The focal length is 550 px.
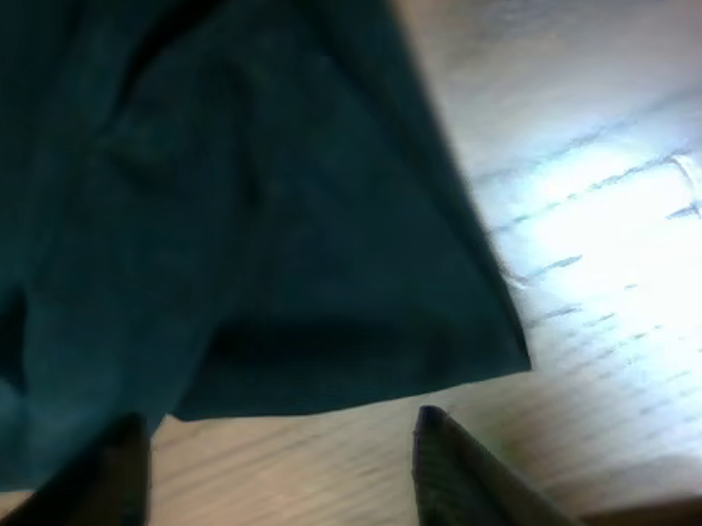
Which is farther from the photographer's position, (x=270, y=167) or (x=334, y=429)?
(x=334, y=429)

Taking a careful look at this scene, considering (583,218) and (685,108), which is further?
(583,218)

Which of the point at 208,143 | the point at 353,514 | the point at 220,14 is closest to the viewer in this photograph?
the point at 220,14

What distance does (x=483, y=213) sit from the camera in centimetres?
15.5

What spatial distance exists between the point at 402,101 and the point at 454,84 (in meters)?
0.01

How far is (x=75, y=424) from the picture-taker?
0.651 ft

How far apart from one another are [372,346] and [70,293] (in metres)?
0.10

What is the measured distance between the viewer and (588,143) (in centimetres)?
13.9

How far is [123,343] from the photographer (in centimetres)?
17.3

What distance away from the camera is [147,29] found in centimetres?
12.8

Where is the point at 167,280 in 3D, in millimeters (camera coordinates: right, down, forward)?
(-57, 5, 167)

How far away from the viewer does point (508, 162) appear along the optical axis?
5.72 inches

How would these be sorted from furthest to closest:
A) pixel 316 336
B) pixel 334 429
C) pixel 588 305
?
pixel 334 429, pixel 316 336, pixel 588 305

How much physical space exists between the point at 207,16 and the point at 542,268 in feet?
0.36

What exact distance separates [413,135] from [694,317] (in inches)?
3.68

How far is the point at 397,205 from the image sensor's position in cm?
15.5

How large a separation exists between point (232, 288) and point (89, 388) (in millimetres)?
66

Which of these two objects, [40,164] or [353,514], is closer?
[40,164]

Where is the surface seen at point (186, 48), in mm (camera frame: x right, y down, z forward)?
(-40, -52, 129)

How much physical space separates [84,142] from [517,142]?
0.377ft

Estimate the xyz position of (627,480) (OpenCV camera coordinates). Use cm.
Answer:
(9.7, 7.7, 21.0)

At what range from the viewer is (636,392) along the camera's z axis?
18.5 cm

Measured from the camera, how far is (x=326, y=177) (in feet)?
0.50
